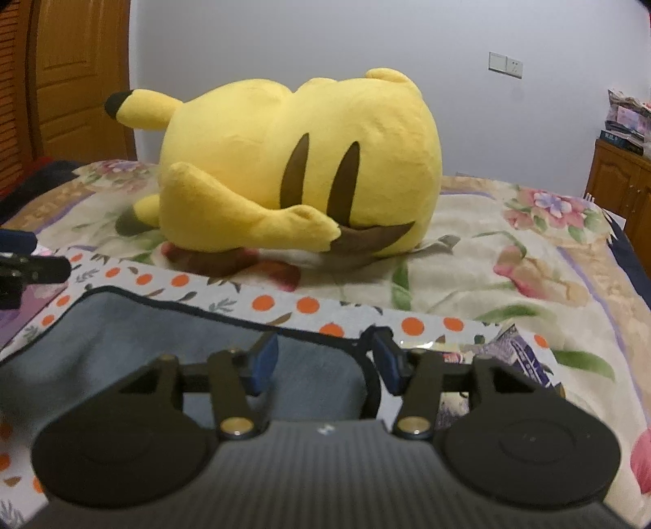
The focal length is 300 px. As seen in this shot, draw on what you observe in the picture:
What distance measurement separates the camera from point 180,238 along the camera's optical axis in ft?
1.037

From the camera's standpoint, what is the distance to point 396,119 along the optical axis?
28.2cm

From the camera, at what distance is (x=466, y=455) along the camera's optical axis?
0.143ft

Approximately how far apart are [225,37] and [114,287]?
1460 millimetres

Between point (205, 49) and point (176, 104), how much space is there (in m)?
1.255

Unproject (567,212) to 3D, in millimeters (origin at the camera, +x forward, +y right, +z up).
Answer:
(515, 546, 126)

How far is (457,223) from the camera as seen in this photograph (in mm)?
467

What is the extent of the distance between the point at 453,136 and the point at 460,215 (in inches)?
36.90

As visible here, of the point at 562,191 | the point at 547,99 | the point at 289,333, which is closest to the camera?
the point at 289,333

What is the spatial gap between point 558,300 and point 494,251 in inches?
4.96

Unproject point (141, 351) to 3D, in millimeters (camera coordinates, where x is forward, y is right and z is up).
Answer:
(200, -148, -66)

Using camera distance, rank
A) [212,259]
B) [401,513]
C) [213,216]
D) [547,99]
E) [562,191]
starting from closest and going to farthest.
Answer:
[401,513] < [213,216] < [212,259] < [547,99] < [562,191]

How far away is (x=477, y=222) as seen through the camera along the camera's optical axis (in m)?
0.476

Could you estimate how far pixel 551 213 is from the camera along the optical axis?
0.519 meters

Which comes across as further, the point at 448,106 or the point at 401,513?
the point at 448,106

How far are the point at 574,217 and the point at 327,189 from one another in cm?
58.7

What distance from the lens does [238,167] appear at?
316mm

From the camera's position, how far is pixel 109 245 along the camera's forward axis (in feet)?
1.289

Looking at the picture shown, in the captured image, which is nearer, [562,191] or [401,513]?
[401,513]

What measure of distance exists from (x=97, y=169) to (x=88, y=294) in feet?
2.050

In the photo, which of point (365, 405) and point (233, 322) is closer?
point (365, 405)

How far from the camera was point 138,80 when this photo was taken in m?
1.267

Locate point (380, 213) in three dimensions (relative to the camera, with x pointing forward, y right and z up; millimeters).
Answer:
(312, 56, 58)
